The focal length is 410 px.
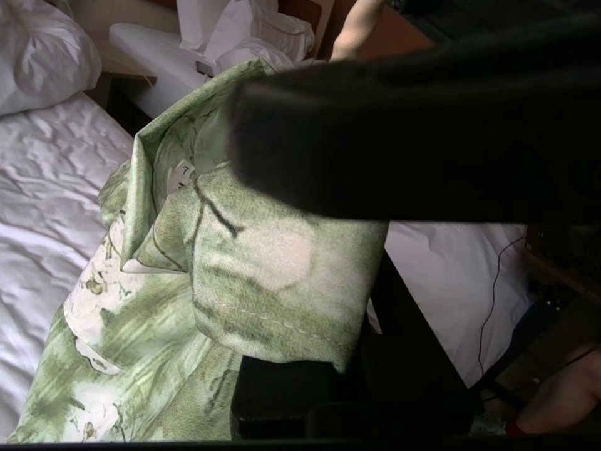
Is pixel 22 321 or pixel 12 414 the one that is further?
pixel 22 321

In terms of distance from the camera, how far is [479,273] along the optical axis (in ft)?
3.837

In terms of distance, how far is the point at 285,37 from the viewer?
2.134 m

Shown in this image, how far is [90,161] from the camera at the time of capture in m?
0.793

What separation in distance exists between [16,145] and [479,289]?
45.97 inches

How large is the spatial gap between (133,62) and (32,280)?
1.447 metres

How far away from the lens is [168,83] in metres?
1.655

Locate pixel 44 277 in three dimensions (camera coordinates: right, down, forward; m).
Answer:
(-0.349, 0.070, 0.529)

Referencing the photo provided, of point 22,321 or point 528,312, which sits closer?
point 22,321

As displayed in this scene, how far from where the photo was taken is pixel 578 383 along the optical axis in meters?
1.182

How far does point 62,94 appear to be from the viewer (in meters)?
0.913

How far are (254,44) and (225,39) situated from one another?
0.209m

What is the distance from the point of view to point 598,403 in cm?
118.9

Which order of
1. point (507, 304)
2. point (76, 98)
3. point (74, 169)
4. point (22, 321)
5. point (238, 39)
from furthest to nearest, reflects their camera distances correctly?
point (238, 39)
point (507, 304)
point (76, 98)
point (74, 169)
point (22, 321)

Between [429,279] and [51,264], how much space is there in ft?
3.150

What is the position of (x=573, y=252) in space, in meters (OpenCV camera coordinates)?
(0.689, 0.068, 1.045)

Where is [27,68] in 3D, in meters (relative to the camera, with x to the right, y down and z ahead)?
(-0.564, -0.323, 0.803)

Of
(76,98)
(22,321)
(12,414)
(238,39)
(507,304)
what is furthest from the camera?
(238,39)

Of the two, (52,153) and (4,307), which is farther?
(52,153)

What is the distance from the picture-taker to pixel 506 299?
1172 millimetres

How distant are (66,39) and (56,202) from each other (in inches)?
21.44

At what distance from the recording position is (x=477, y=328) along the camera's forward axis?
115.2 cm

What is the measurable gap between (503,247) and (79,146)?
120.6 cm
